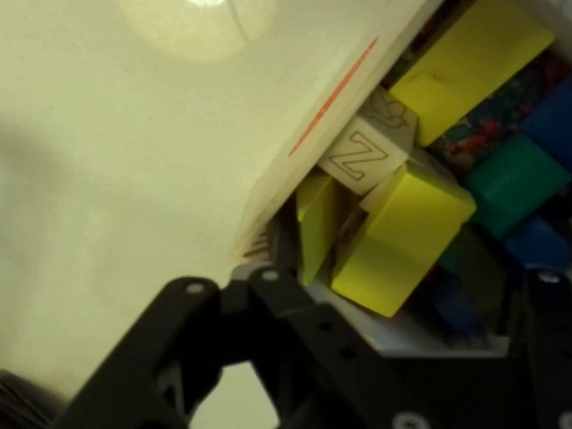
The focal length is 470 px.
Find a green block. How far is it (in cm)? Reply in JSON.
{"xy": [519, 177], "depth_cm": 17.8}
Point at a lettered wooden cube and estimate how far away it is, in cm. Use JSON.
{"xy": [369, 151], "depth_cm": 16.8}
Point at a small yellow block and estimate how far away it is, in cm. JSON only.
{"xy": [326, 201], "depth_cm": 18.1}
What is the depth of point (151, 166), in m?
0.225
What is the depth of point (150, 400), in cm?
8.1
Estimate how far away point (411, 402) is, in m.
0.073
